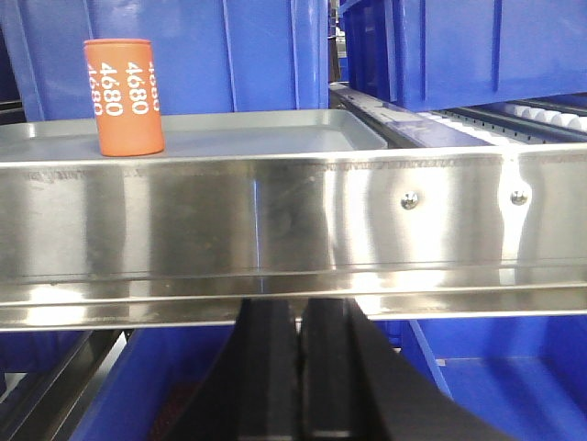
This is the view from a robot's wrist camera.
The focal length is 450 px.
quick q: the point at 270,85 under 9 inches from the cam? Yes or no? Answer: no
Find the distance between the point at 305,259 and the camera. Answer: 9.7 inches
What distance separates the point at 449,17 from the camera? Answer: 23.1 inches
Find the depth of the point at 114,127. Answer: 13.0 inches
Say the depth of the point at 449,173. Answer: 9.2 inches
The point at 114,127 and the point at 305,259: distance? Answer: 7.1 inches
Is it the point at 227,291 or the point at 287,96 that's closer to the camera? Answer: the point at 227,291
